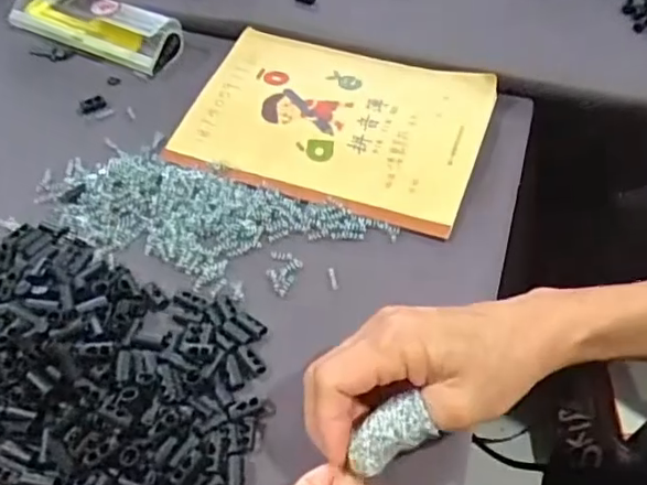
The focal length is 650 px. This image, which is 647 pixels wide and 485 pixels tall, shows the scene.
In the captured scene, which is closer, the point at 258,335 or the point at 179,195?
the point at 258,335

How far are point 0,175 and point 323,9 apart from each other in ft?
0.926

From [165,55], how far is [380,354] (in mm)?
338

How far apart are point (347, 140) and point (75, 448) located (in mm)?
252

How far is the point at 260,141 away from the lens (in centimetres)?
46.6

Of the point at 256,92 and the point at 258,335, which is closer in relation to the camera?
the point at 258,335

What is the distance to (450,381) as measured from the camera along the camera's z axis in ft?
0.960

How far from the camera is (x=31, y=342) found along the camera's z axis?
0.360 meters

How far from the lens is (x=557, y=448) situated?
19.18 inches

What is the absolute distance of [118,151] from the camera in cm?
47.4

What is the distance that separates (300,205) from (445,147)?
10.8 centimetres

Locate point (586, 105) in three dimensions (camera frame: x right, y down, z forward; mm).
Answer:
(196, -102, 471)

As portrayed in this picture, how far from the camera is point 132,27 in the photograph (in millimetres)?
518

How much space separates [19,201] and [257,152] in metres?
0.163

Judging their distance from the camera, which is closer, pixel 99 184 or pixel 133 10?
pixel 99 184

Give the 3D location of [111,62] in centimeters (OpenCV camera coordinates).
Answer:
(-17.2, -14.7, 52.9)

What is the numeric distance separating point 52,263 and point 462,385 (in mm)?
264

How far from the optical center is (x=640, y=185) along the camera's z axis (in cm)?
49.7

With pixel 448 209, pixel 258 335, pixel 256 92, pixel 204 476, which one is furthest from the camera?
pixel 256 92

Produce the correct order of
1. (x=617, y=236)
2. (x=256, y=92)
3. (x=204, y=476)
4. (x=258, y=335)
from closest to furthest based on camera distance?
(x=204, y=476), (x=258, y=335), (x=256, y=92), (x=617, y=236)

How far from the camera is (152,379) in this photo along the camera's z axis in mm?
352

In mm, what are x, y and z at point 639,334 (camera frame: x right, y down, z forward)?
(155, 45, 314)

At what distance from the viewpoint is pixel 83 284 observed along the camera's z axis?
0.393 metres
